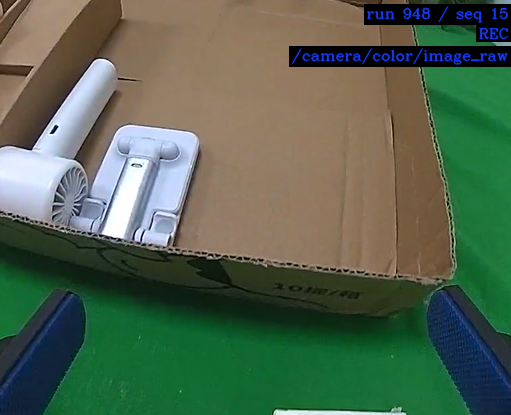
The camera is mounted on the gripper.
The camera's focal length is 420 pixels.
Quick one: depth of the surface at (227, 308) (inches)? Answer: 9.5 in
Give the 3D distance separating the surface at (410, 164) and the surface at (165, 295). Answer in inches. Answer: 7.1 in
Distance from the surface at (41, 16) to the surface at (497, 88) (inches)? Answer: 25.1 in
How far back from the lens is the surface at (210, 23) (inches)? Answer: 14.9 in
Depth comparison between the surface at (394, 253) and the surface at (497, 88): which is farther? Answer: the surface at (497, 88)
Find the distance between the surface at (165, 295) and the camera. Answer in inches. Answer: 9.6 in
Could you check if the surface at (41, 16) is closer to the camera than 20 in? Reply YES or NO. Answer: YES
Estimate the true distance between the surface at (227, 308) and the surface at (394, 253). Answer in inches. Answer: 4.4 in
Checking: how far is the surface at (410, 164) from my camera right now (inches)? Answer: 10.4 in
